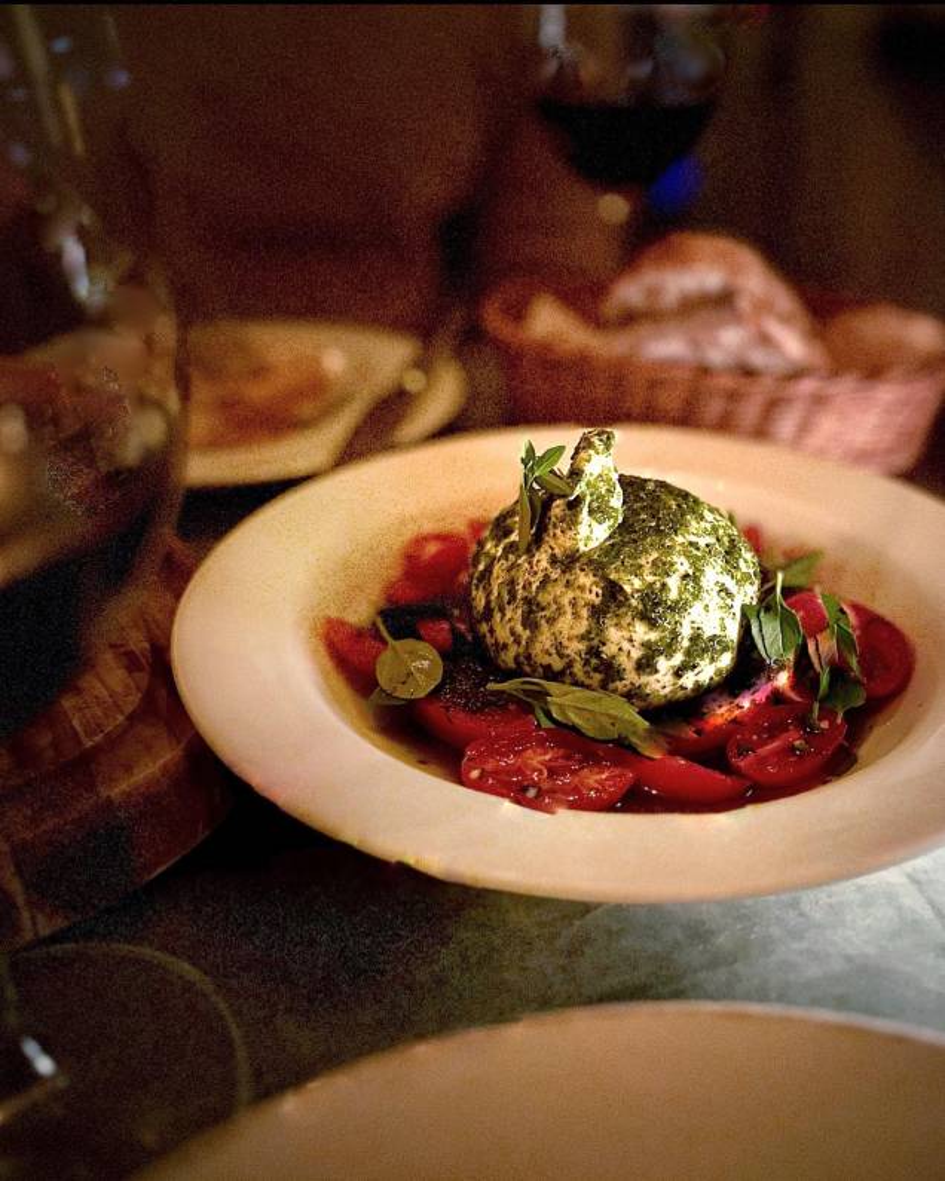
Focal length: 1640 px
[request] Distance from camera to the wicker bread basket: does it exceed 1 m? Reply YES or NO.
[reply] NO
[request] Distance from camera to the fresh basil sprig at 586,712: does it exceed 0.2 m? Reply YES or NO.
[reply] YES
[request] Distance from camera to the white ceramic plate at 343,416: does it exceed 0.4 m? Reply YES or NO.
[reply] YES
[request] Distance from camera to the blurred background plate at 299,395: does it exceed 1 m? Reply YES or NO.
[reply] NO
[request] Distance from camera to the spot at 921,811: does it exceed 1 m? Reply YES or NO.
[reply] NO
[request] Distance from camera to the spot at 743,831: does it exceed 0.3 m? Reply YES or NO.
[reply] YES
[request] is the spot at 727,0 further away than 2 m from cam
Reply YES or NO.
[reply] NO
